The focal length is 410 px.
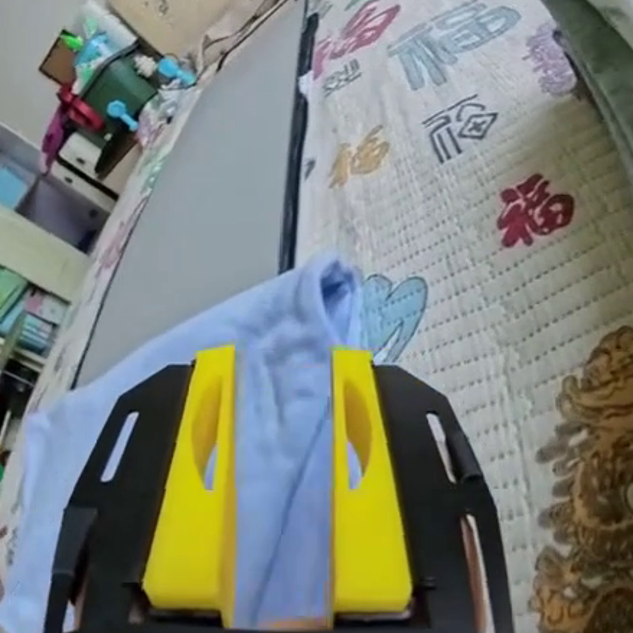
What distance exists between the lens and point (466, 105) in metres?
0.436

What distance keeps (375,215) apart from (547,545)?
1.169ft

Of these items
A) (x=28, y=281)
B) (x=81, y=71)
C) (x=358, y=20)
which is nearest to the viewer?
(x=358, y=20)

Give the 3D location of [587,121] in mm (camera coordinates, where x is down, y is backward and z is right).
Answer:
(-187, -317, 254)

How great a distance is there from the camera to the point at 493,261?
1.059ft

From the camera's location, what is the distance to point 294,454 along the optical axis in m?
0.326

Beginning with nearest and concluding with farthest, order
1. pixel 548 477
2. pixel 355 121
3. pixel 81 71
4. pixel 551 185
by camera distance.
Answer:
pixel 548 477 → pixel 551 185 → pixel 355 121 → pixel 81 71

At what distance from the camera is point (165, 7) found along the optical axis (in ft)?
7.709

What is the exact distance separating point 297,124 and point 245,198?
17.2 centimetres

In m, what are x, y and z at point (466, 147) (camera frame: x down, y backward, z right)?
(-0.180, -0.403, 0.159)

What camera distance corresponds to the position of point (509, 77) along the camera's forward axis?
16.42 inches

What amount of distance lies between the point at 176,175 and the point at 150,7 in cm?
237.6

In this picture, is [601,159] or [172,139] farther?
[172,139]

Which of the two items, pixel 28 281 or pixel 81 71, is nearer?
pixel 81 71

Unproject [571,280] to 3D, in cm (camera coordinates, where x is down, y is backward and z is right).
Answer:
(-3.1, -27.0, 18.8)

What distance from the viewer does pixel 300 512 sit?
29.5 centimetres

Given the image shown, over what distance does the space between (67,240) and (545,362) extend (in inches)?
190.40

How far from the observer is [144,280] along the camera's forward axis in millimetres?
784

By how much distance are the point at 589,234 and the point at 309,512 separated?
30.5 centimetres

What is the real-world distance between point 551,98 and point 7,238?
4.238m

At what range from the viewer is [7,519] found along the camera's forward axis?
2.771 feet

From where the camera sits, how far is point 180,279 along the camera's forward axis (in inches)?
25.26

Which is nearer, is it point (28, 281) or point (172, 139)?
point (172, 139)
